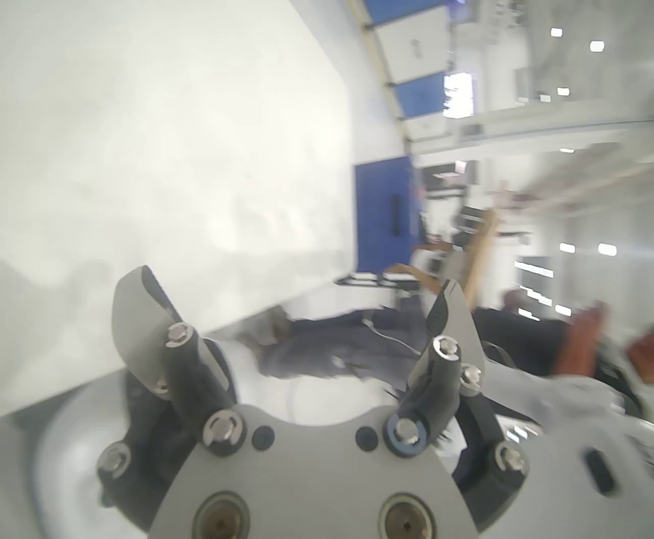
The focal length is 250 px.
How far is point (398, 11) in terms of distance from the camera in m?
2.870

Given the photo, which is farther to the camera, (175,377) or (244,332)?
(244,332)

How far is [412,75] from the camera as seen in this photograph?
12.830 ft

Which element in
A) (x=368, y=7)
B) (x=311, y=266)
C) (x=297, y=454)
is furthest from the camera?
(x=368, y=7)

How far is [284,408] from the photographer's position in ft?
5.214

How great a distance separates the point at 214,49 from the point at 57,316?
35.9 centimetres

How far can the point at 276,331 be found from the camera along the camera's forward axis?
135.7 cm

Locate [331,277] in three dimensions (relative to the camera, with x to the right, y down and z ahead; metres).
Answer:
(0.037, 0.022, 0.658)

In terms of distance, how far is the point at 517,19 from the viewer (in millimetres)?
4171

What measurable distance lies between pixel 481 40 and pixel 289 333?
23.025 ft

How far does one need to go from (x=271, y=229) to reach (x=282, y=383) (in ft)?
4.585

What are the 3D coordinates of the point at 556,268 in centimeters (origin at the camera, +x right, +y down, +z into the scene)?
(530.6, -1.7, 516.3)

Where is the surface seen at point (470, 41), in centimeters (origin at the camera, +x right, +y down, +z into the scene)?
(317.8, -475.3, 468.5)

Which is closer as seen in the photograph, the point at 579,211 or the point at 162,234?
the point at 162,234

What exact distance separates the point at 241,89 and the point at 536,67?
7277 mm

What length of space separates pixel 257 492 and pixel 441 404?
0.170 feet

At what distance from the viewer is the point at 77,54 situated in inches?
6.96

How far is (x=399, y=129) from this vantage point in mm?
5267

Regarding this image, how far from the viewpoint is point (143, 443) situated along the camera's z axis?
6.9cm

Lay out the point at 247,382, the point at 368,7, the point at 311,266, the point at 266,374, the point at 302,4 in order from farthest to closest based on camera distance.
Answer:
the point at 368,7
the point at 302,4
the point at 266,374
the point at 247,382
the point at 311,266

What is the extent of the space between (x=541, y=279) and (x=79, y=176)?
23.426ft

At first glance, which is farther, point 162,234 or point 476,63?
point 476,63

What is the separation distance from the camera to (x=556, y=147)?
450.3 cm
